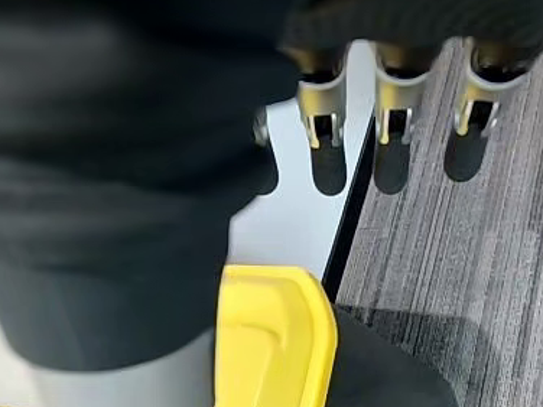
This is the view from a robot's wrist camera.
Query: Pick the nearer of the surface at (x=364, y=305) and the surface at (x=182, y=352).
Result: The surface at (x=182, y=352), I think.
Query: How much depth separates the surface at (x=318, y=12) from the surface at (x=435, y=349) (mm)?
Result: Around 623 mm deeper.
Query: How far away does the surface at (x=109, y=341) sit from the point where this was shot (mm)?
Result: I'd estimate 65 mm.
